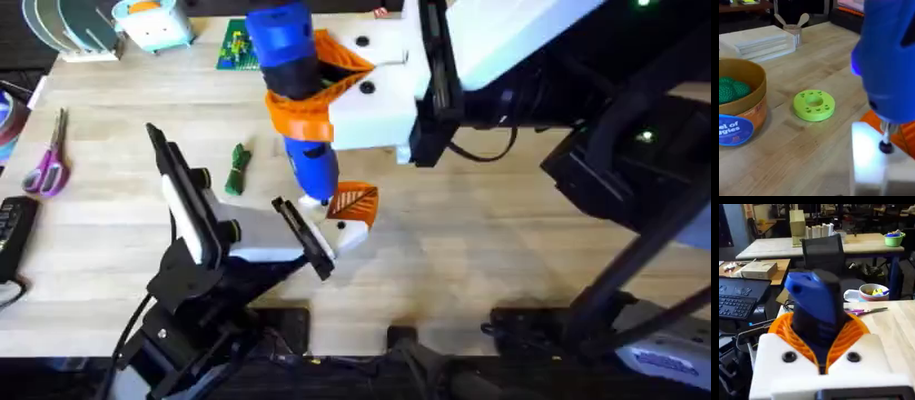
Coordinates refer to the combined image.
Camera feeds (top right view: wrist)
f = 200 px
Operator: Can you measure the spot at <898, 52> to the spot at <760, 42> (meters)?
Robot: roughly 0.578 meters
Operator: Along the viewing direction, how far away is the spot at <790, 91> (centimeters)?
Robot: I'd estimate 48.4 centimeters.
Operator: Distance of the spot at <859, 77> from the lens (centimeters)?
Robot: 55.3 centimeters or so.
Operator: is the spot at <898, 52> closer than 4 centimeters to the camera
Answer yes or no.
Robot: No.
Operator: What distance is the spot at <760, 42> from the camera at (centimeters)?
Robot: Close to 59.2 centimeters.
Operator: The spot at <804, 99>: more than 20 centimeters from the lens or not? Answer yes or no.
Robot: Yes.
